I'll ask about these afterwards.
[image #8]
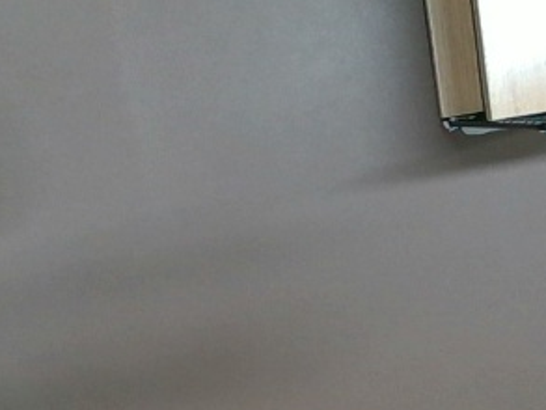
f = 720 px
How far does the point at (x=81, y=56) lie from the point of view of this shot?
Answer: The distance between the lens and the point at (x=81, y=56) is 0.620 m.
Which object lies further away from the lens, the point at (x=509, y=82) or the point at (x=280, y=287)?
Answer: Of the pair the point at (x=509, y=82) and the point at (x=280, y=287), the one farther out is the point at (x=280, y=287).
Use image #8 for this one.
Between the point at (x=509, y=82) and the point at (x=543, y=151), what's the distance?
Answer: A string stretched from the point at (x=509, y=82) to the point at (x=543, y=151) would measure 0.170 m.
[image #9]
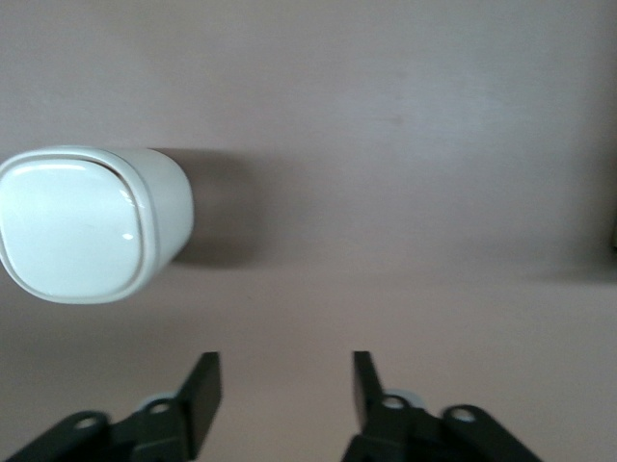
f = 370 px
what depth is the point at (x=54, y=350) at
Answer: The point at (x=54, y=350) sits 0.477 m from the camera.
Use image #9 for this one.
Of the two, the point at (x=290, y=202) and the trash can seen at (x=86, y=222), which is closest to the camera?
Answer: Comparing how far the point at (x=290, y=202) and the trash can seen at (x=86, y=222) are from the camera, the nearer is the trash can seen at (x=86, y=222).
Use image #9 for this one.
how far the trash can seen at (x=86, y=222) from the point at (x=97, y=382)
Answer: The distance of the trash can seen at (x=86, y=222) from the point at (x=97, y=382) is about 0.302 m.
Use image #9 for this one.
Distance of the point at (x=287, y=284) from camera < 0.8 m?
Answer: Yes.
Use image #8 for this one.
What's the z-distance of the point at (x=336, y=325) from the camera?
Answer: From the lens, the point at (x=336, y=325) is about 0.642 m away.
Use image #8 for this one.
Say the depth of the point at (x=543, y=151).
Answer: In camera coordinates, the point at (x=543, y=151) has a depth of 0.619 m.
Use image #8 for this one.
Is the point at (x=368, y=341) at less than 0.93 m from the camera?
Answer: Yes.
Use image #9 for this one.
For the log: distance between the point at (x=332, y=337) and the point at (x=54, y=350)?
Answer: Between the point at (x=332, y=337) and the point at (x=54, y=350), the distance is 0.361 m.
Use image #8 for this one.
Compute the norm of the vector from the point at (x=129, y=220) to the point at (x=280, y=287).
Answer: Measured point to point, the point at (x=129, y=220) and the point at (x=280, y=287) are 0.145 m apart.
